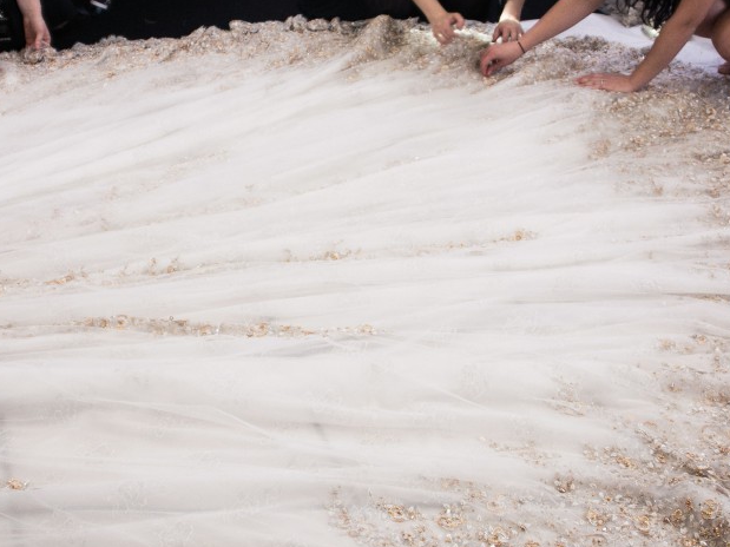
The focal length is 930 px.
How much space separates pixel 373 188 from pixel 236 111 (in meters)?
0.49

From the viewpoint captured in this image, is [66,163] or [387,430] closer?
[387,430]

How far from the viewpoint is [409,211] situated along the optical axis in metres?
1.89

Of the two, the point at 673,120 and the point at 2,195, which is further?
the point at 673,120

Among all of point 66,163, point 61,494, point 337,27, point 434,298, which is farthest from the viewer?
point 337,27

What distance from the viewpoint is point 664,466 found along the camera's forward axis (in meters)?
1.41

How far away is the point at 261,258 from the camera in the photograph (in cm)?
173

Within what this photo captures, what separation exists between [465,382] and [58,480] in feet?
2.08

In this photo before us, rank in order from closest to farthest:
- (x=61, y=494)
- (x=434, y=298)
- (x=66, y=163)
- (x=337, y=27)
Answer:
(x=61, y=494)
(x=434, y=298)
(x=66, y=163)
(x=337, y=27)

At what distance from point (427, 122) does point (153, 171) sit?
2.19 feet

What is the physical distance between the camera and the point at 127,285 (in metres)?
1.61

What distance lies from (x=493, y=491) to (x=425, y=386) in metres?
0.20

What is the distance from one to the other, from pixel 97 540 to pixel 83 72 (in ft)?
5.17

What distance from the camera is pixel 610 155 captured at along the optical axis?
84.2 inches

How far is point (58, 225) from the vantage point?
180 centimetres

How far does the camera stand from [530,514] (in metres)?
1.34

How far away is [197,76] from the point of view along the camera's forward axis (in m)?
2.45

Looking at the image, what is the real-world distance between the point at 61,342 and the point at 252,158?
0.73 m

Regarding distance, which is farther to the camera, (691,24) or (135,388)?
(691,24)

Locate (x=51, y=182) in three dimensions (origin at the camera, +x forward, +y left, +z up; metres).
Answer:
(1.92, 0.67, 0.19)

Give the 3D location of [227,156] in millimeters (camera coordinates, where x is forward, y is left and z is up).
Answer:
(2063, 312, 265)

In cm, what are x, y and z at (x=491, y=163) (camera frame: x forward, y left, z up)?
(206, -28, 25)

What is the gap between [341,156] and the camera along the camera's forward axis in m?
2.06
